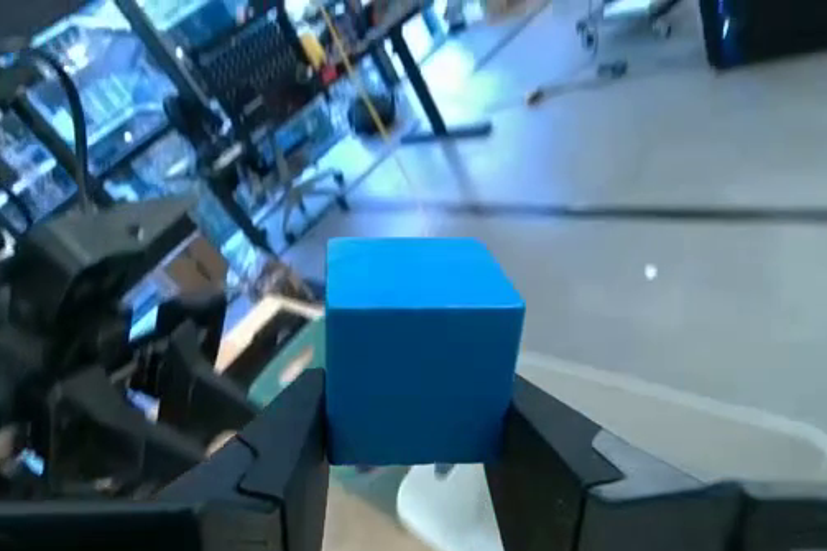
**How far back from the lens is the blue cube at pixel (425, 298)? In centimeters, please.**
approx. 7.9 cm

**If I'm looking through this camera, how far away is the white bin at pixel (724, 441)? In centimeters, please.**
approx. 28.6 cm

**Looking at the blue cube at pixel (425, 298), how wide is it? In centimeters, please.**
approx. 2.8 cm

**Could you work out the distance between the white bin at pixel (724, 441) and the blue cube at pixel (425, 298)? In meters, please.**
approx. 0.292 m

